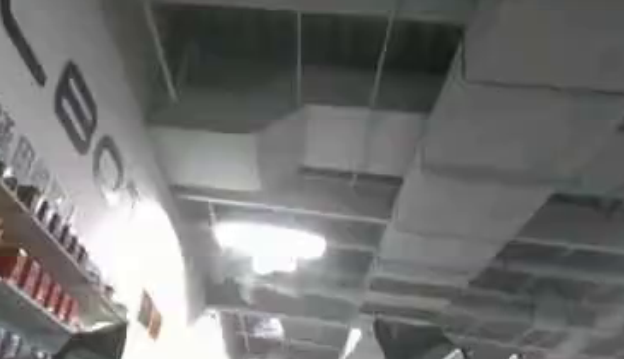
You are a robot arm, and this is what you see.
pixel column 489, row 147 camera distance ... 4.591 m
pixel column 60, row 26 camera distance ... 3.226 m
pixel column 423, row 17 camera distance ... 4.205 m
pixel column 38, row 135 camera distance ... 3.092 m
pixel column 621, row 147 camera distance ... 5.319 m
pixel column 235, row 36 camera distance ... 5.333 m
